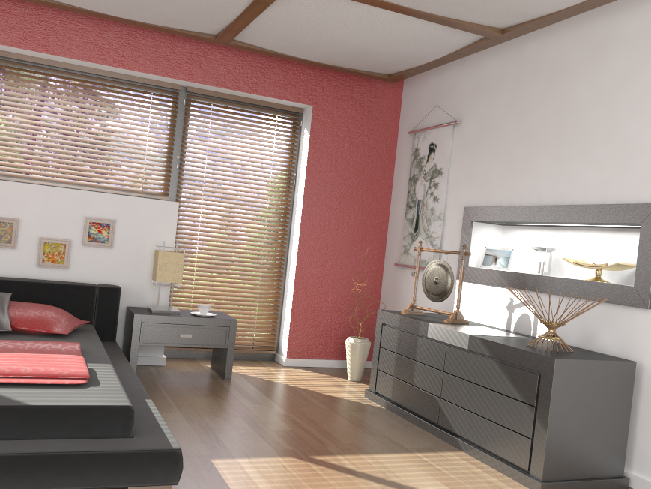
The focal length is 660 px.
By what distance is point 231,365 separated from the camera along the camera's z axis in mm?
4605

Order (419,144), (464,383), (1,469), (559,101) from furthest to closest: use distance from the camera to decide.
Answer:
(419,144) > (559,101) > (464,383) > (1,469)

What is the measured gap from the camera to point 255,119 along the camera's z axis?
213 inches

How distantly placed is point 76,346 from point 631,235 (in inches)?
119

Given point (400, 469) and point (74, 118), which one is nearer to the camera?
point (400, 469)

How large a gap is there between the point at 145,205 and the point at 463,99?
2412mm

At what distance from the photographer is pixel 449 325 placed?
12.9 feet

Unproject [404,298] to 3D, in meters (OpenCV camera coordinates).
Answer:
(0.63, 0.43, 5.30)

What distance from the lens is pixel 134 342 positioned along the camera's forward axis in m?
4.34

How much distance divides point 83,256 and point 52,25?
1.59m

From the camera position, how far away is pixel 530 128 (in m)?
4.13

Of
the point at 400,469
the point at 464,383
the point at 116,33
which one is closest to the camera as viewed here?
the point at 400,469

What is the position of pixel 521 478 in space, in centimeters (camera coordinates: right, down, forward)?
(91, 108, 305)

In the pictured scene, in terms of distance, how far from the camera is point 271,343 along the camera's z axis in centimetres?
548

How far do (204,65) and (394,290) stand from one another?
7.57 ft

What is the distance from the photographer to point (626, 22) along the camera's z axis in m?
3.51

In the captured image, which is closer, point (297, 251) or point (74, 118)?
point (74, 118)

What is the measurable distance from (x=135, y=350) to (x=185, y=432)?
1206 mm

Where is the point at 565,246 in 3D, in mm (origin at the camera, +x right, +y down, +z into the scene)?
(1479, 12, 4089)

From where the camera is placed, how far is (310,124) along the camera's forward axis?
17.6ft

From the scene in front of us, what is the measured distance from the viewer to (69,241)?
15.0 ft

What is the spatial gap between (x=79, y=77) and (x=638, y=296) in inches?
157
